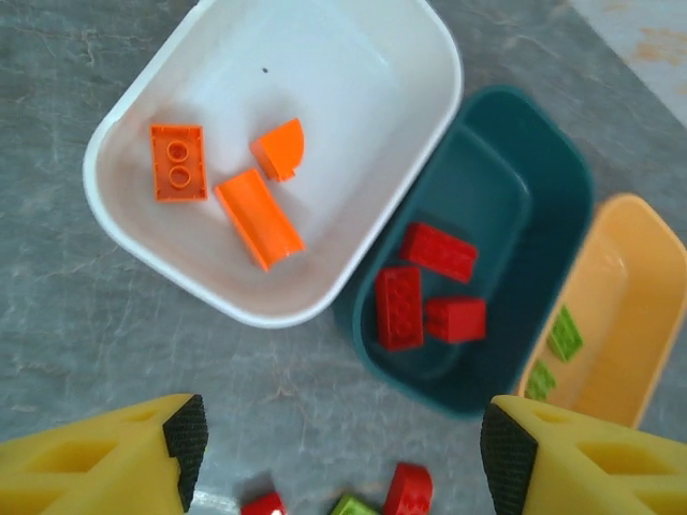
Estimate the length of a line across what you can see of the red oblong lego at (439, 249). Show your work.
Actual span: about 3.3 cm
Opposite edges: (432, 269), (447, 232)
Span in pixels = sqrt((447 - 432)^2 + (269 - 232)^2) = 40 px
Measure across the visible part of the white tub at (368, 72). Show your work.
Actual span: about 16.4 cm
Opposite edges: (161, 48), (395, 206)
Span in pixels = sqrt((395 - 161)^2 + (206 - 48)^2) = 282 px
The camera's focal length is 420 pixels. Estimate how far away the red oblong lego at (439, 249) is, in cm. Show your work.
Distance = focal length * actual span / span in pixels = 420 * 3.3 / 40 = 34.6 cm
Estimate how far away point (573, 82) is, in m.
0.435
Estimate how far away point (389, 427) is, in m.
0.369
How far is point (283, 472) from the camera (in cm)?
33.2
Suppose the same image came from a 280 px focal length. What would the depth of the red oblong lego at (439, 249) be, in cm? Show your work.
Distance = focal length * actual span / span in pixels = 280 * 3.3 / 40 = 23.1 cm
